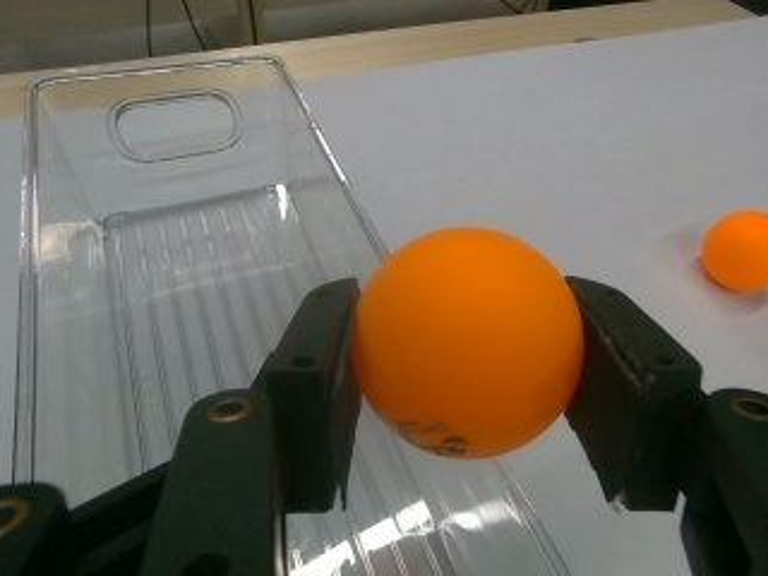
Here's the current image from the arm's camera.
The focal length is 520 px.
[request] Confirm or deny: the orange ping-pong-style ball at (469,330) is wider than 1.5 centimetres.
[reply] Yes.
